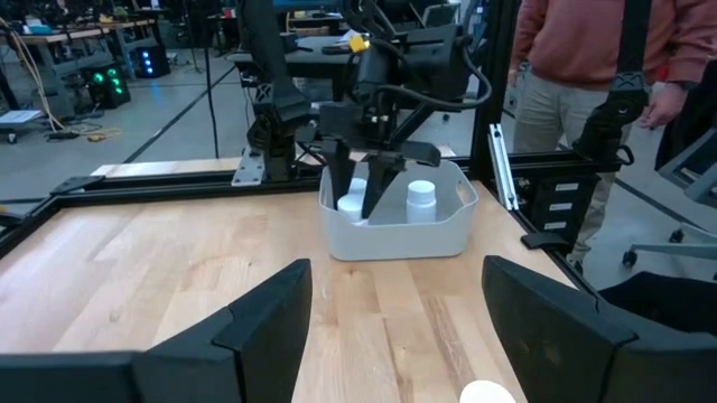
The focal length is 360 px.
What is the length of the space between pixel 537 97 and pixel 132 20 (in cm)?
520.4

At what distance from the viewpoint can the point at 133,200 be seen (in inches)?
23.65

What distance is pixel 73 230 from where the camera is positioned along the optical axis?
1.759 feet

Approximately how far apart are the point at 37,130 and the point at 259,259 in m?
4.295

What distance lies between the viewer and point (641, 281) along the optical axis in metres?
0.690

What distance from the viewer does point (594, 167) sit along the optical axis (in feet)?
2.207

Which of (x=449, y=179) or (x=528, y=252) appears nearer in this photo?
(x=528, y=252)

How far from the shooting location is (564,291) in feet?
0.257

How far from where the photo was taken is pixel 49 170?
8.897 ft

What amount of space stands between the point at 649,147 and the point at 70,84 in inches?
222.93

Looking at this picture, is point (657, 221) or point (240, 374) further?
point (657, 221)

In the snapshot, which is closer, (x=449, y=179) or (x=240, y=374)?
(x=240, y=374)

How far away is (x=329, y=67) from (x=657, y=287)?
0.915m

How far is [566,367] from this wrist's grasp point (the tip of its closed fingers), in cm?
5.1

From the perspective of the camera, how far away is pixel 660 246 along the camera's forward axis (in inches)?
65.16

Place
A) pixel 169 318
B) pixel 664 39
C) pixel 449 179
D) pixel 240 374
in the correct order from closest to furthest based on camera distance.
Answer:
pixel 240 374 → pixel 169 318 → pixel 449 179 → pixel 664 39

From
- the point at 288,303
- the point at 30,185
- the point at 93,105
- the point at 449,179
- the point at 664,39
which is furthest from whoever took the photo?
the point at 93,105

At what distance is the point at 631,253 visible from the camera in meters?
1.709

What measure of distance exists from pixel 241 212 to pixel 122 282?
19.1 cm

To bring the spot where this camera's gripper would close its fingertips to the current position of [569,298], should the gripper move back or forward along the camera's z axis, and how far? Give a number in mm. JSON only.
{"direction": "back", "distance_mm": 35}

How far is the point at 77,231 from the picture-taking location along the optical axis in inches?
20.98

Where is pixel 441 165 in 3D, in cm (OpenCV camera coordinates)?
(11.8, -6.0, 53.3)

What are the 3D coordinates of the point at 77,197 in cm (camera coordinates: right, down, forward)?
(-46.5, -1.3, 58.9)

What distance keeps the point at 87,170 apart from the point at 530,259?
10.528ft

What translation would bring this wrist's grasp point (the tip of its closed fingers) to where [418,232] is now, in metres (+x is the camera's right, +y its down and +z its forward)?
(0.059, 0.013, 0.332)

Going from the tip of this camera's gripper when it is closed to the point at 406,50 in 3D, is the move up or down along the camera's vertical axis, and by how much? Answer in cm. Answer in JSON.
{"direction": "up", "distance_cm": 18.7}

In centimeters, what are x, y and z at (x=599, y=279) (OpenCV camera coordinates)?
(107.6, 33.3, 162.5)
